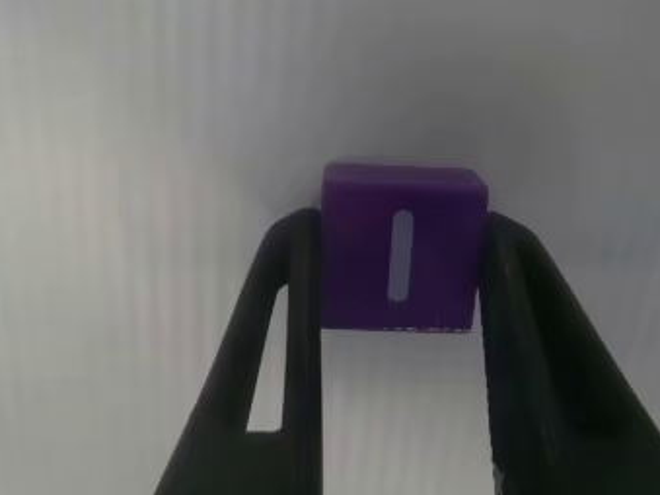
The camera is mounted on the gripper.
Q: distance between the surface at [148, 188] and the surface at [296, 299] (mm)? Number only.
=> 43
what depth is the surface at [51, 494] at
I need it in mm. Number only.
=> 149
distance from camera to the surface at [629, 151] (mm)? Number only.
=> 119
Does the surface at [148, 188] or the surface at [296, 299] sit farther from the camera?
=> surface at [148, 188]
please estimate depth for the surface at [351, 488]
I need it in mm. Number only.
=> 147
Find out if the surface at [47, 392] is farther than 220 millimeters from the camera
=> No
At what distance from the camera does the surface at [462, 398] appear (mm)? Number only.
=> 138
